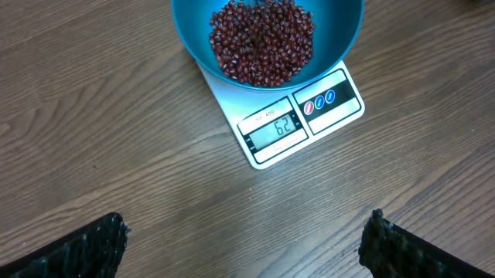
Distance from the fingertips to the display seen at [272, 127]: 8.0 in.
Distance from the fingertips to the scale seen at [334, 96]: 9.4 in.
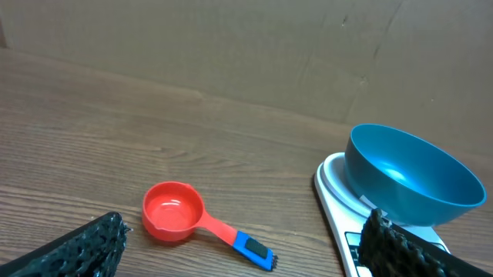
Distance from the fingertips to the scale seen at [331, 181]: 11.3 in.
